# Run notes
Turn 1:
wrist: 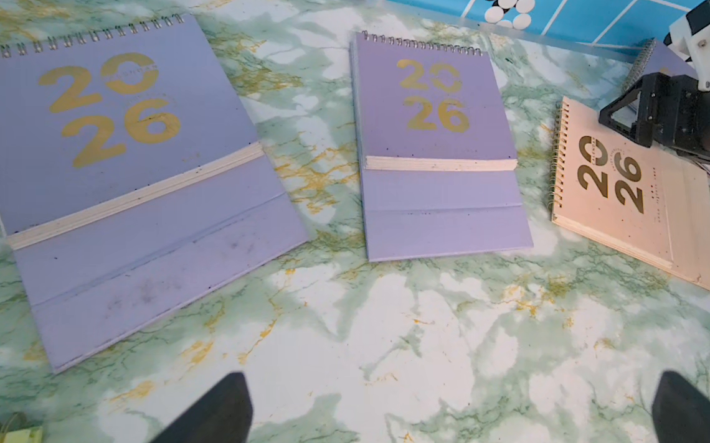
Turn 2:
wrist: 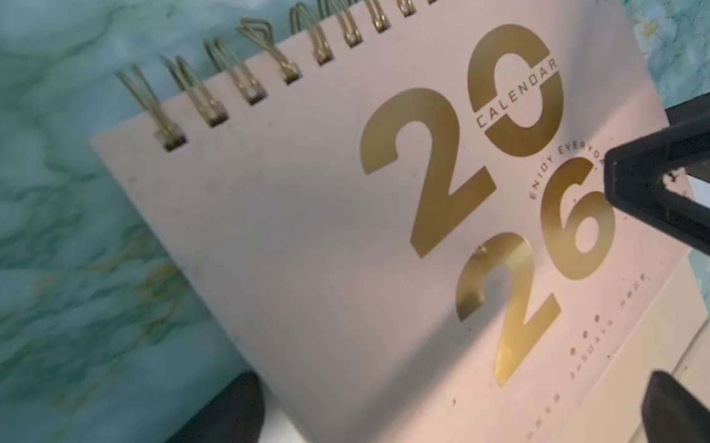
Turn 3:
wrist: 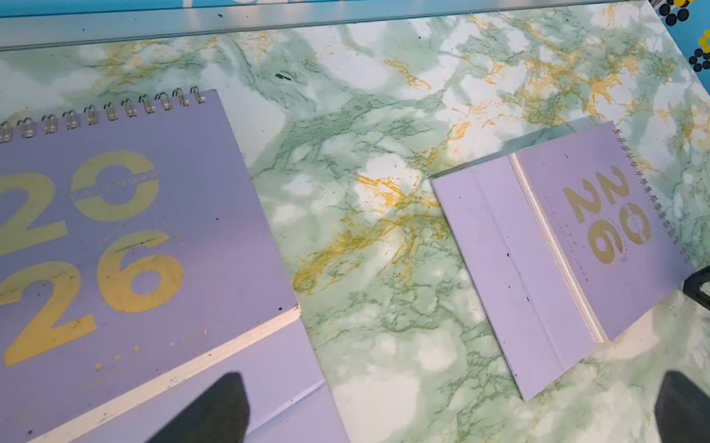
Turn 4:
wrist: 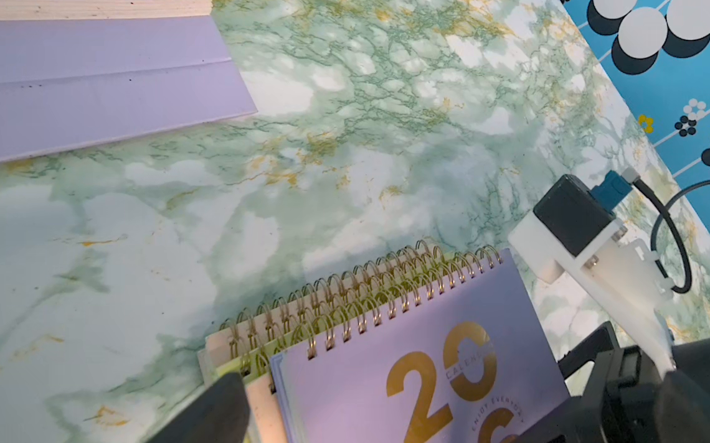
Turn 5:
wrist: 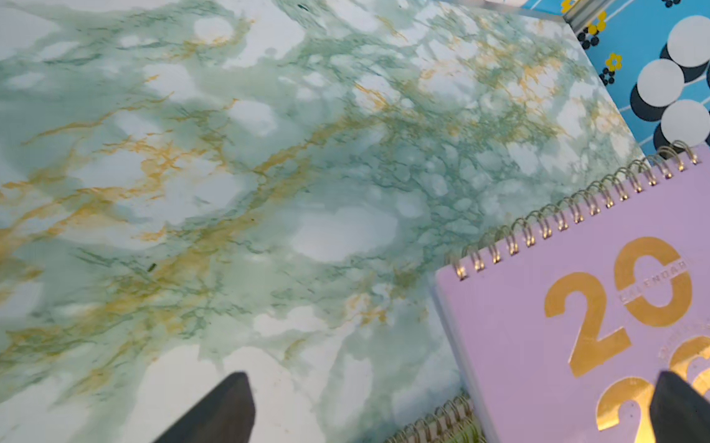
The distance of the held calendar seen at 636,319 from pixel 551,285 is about 39 millimeters.
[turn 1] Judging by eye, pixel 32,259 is 311 millimeters from the camera.
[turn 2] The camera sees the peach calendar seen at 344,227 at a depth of 102 millimeters.
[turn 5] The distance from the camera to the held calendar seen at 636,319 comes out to 171 millimeters.
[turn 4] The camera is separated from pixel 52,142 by 235 millimeters.
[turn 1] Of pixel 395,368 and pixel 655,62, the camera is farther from pixel 655,62.
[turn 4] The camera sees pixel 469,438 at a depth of 214 millimeters.
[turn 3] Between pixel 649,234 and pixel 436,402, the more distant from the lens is pixel 649,234.
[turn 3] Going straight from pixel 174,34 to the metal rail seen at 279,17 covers 76 millimeters.
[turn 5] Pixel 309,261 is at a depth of 305 millimeters.
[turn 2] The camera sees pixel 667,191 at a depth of 95 millimeters.
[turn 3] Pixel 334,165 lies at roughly 289 millimeters from the camera.
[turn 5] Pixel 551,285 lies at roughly 179 millimeters from the camera.
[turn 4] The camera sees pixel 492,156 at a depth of 381 millimeters.
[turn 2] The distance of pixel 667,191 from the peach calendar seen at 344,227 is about 83 millimeters.
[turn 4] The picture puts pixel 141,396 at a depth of 220 millimeters.
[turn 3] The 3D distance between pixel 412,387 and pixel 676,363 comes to 232 millimeters.
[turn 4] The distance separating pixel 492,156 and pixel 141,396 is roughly 303 millimeters.
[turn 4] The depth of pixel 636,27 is 595 millimeters.
